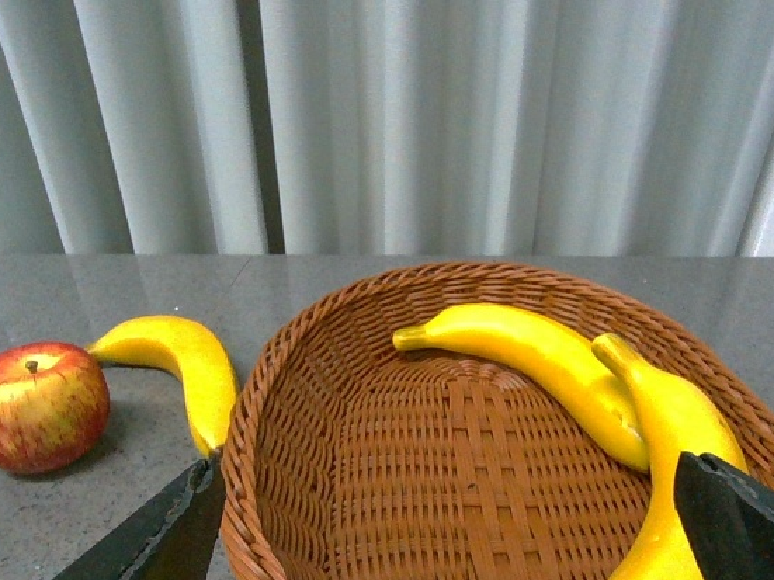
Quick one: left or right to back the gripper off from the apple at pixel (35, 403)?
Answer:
Right
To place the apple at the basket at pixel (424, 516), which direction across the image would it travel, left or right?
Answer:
Right
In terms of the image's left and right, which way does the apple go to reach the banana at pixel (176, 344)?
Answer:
Right
